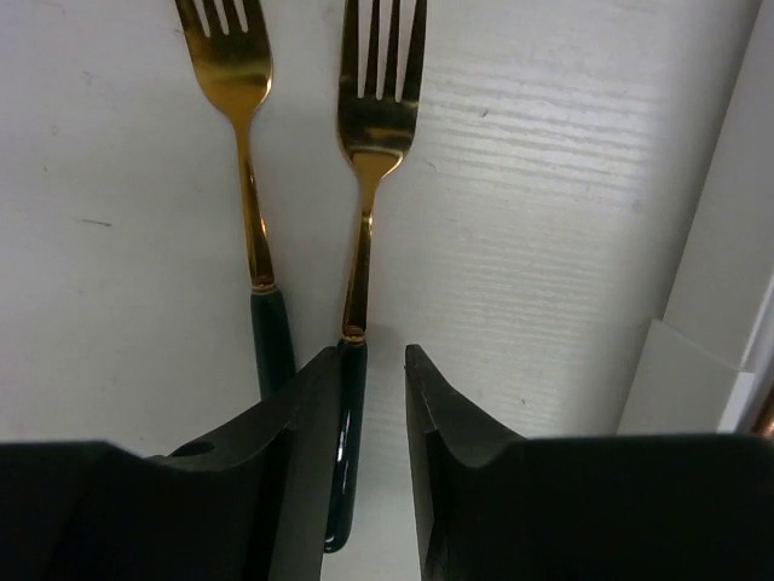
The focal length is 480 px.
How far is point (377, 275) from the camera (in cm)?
15.7
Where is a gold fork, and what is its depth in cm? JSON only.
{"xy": [377, 127], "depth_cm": 14.3}
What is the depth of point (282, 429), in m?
0.083
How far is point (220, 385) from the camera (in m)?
0.169
